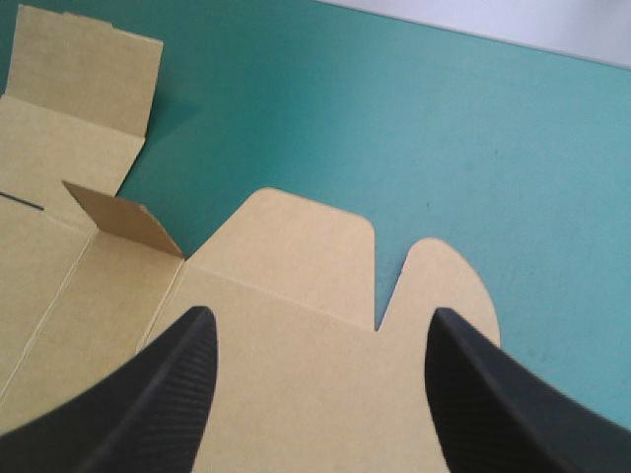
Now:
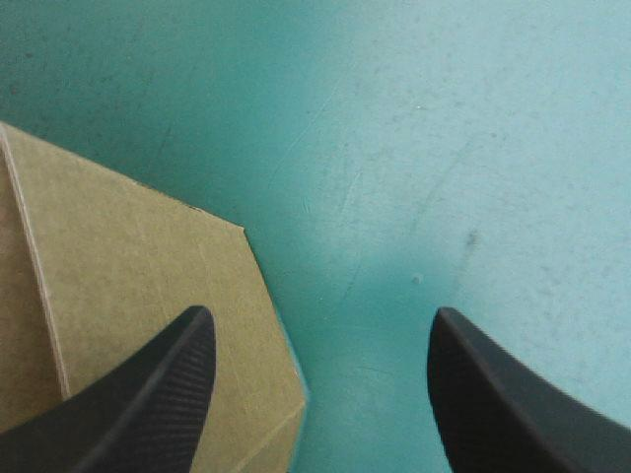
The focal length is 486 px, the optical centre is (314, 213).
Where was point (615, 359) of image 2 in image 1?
hidden
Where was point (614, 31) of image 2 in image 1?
[510, 240]
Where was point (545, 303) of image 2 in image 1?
hidden
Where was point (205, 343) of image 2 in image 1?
on the gripper
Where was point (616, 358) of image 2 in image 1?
hidden
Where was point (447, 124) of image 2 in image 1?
[410, 287]
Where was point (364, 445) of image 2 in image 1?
out of view
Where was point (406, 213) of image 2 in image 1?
[384, 344]
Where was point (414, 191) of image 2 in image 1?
[389, 330]
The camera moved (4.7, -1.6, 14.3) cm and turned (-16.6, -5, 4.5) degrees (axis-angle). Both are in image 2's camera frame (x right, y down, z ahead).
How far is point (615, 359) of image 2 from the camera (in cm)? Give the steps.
In image 1: hidden, so can't triangulate
Depth by eye: about 25.0 cm
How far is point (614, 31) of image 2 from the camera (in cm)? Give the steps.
In image 1: (510, 240)
Lens distortion: small
Corrected for the turn = (510, 240) rotated by (16.6, 5, -4.5) degrees = (565, 77)
Shift in x = 565 - 614 = -49 px
Pixels from centre = 565 - 314 = 251 px
Depth = (focal length * move right - pixels from centre * move ahead) / shift = (486 * 4.7 - 251 * 14.3) / (-49) = (2284.2 - 3589.3) / (-49) = -1305.1 / (-49) = 26.6 cm
